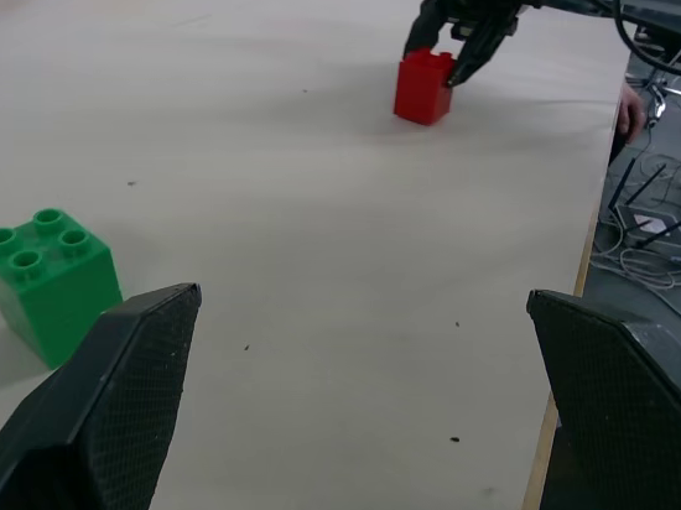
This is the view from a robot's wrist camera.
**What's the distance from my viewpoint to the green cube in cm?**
14.8

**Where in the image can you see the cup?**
not in frame

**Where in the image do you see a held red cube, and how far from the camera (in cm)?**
(425, 87), 33.9 centimetres

